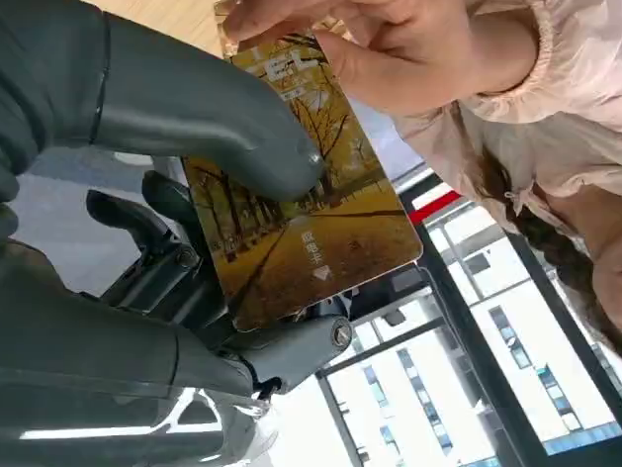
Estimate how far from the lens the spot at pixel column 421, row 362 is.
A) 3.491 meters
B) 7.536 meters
A
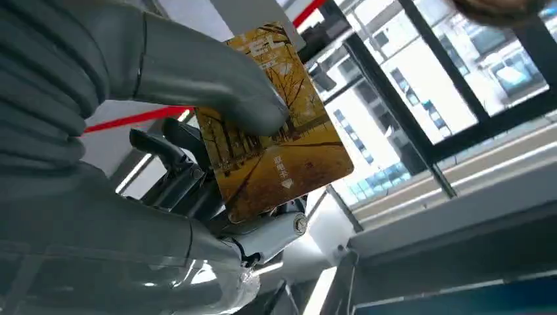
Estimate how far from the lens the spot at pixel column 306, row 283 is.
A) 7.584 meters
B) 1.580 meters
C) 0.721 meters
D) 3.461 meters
D
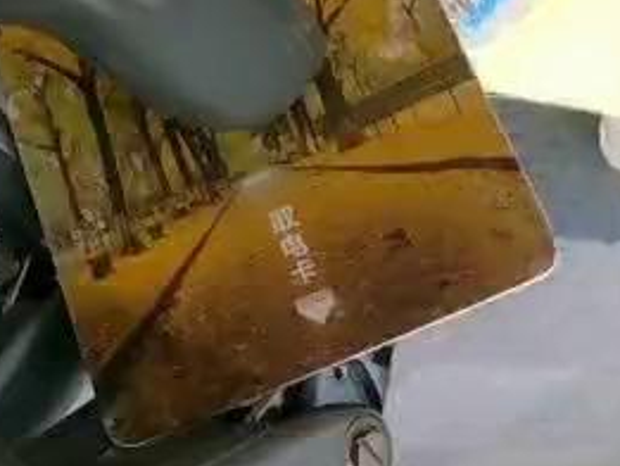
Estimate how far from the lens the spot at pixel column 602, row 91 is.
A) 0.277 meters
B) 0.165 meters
A
